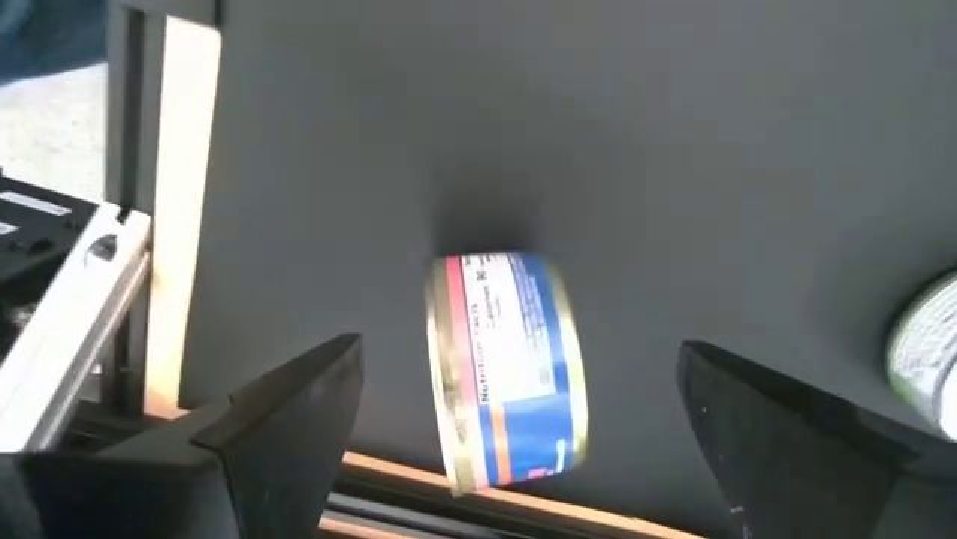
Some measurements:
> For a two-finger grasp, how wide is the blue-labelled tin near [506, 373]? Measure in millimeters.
45 millimeters or so.
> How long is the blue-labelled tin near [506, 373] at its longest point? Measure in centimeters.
My estimate is 7.5 centimeters.
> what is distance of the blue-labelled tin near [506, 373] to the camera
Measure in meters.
0.139 meters, roughly.
